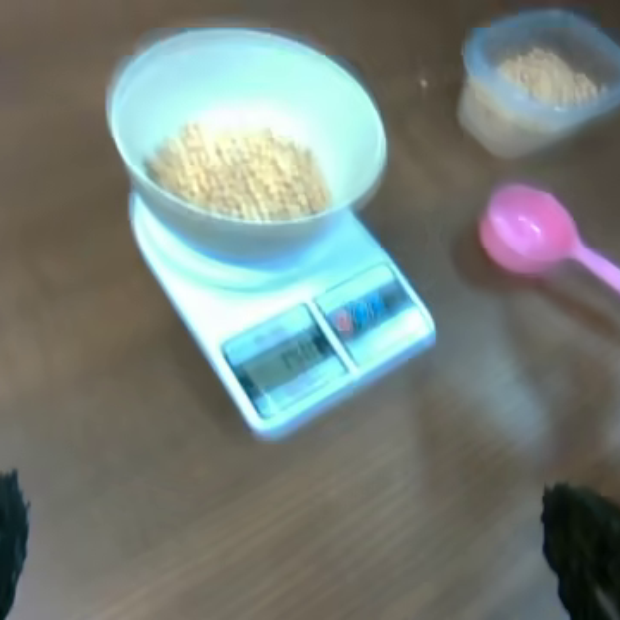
- would 48 cm of forward travel leave the gripper short of the bowl at x=226, y=78
(Y/N)
- N
- How far are the gripper fingertips from the scoop?
- Approximately 42.0 cm.
- Compute the distance along the gripper's forward axis from the finger tips to the thin pink handle.
- Roughly 32.6 cm ahead of the tips.
